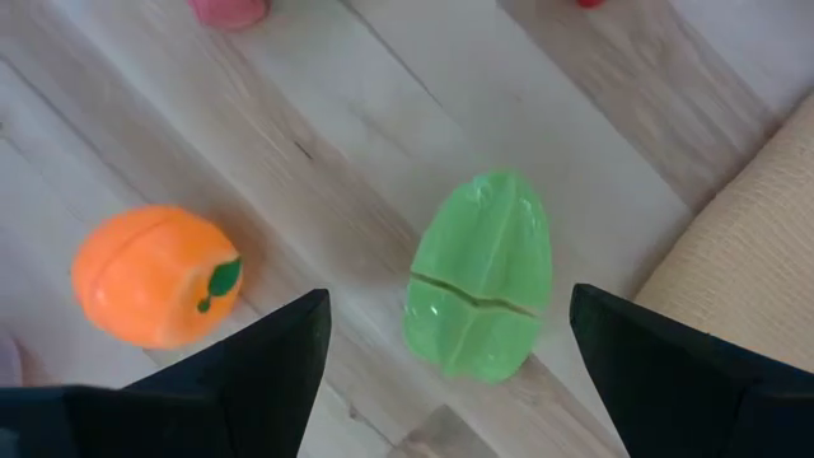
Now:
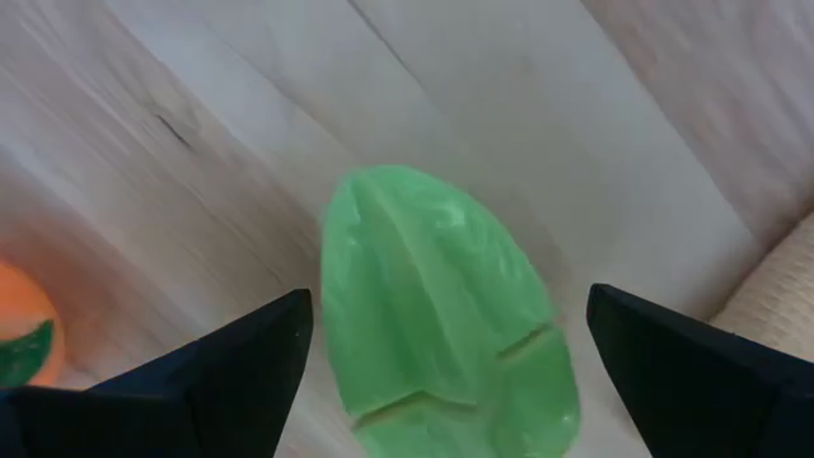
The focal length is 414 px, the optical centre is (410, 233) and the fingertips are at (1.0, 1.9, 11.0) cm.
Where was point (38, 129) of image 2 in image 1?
[229, 151]
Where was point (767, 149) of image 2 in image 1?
[688, 143]
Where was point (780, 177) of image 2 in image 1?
[700, 163]
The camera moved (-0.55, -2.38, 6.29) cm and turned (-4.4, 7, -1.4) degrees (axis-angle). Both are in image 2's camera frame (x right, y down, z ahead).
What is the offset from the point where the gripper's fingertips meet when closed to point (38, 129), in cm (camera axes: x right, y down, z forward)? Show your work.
Same point in image 1: (229, 151)
Lens distortion: small
Without the rotation = (229, 151) rotated by (4.4, -7, 1.4) degrees = (163, 105)
Disparity in x = 163 - 38 = 125 px
Pixels from centre = 163 - 410 = -247 px
Depth = (focal length * move right - pixels from centre * move ahead) / disparity = (414 * (-0.55) - (-247) * 6.29) / 125 = (-227.7 - (-1553.63)) / 125 = 1325.93 / 125 = 10.6 cm
Right of the camera: about -9.7 cm
Down from the camera: about -2.7 cm
Offset = (right, down, depth) - fingertips = (-9.7, -2.7, 10.6) - (1.0, 1.9, 11.0) = (-10.7, -4.6, -0.4) cm
Between the fingers? no
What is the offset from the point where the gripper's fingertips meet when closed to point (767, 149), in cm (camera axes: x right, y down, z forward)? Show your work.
Same point in image 1: (688, 143)
Lens distortion: small
Without the rotation = (688, 143) rotated by (4.4, -7, 1.4) degrees = (626, 123)
Disparity in x = 626 - 767 = -141 px
Pixels from centre = 626 - 410 = 216 px
Depth = (focal length * move right - pixels from centre * move ahead) / disparity = (414 * (-0.55) - 216 * 6.29) / (-141) = (-227.7 - 1358.64) / (-141) = -1586.34 / (-141) = 11.3 cm
Right of the camera: about 9.9 cm
Down from the camera: about -2.3 cm
Offset = (right, down, depth) - fingertips = (9.9, -2.3, 11.3) - (1.0, 1.9, 11.0) = (8.9, -4.2, 0.3) cm
Between the fingers? no
